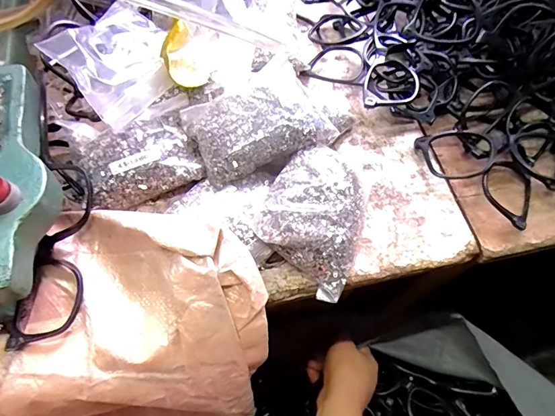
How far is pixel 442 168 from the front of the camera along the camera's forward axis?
356 mm

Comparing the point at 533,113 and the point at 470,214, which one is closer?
the point at 470,214

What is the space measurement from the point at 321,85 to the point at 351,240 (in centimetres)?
18.4

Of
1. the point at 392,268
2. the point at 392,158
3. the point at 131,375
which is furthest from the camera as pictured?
the point at 392,158

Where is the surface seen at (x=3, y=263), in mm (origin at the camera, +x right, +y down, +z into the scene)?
(-166, 34, 235)

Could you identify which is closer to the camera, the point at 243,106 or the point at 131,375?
the point at 131,375

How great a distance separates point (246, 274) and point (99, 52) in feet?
0.75

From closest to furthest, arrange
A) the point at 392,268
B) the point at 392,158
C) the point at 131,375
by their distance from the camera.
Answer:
the point at 131,375
the point at 392,268
the point at 392,158

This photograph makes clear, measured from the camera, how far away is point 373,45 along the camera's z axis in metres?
0.38

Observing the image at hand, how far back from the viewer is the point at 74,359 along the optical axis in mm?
268

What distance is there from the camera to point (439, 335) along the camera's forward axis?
49.9 centimetres

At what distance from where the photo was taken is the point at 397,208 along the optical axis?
336mm

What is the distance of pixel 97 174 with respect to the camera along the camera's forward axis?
0.31m

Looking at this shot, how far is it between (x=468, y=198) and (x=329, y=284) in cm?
15.4

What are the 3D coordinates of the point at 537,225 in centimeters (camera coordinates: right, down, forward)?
(22.3, 1.5, 33.4)

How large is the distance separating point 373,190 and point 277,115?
0.349ft

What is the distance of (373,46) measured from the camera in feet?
1.25

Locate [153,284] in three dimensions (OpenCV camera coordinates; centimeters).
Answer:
(-9.0, 5.5, 28.1)

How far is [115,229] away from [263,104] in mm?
154

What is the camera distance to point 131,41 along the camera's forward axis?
1.152ft

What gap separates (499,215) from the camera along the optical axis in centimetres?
33.5

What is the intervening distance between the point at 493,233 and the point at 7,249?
360mm

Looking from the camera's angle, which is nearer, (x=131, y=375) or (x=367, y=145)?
(x=131, y=375)
